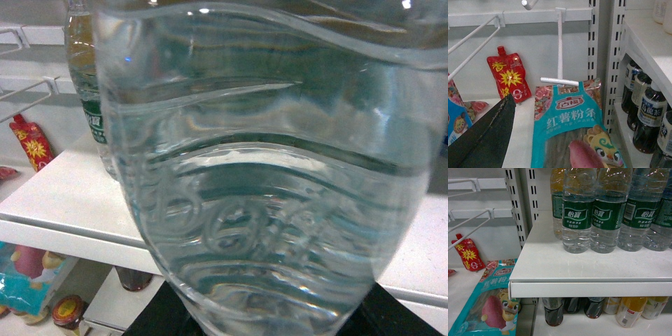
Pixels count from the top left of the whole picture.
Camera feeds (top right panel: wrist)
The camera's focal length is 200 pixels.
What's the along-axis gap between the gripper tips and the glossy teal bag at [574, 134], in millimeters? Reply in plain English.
Looking down the gripper's axis, the fingertips are behind the glossy teal bag at [574, 134] by 222 mm.
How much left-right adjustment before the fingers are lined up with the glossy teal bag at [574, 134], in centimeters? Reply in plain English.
To line the gripper up with the glossy teal bag at [574, 134], it needs to move 1.7 cm left.
